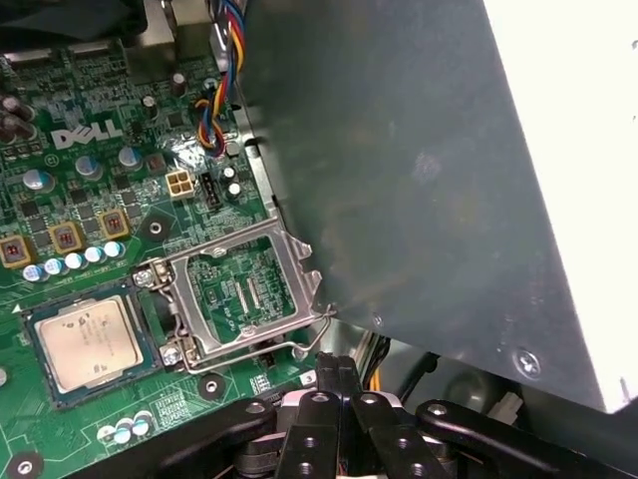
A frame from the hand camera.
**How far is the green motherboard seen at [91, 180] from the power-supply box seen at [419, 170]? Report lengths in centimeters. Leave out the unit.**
14.4

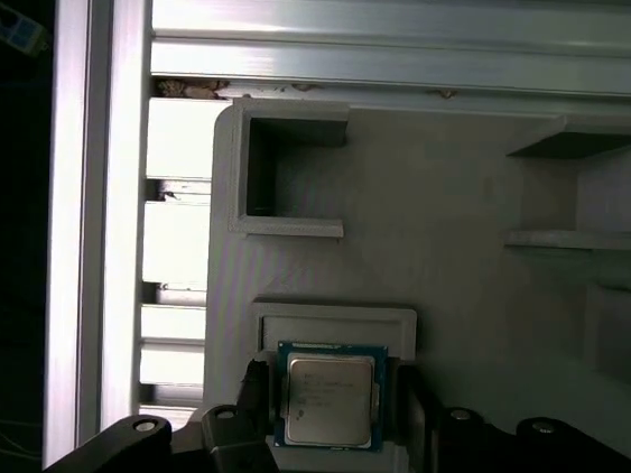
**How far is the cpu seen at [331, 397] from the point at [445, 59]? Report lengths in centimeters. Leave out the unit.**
13.3

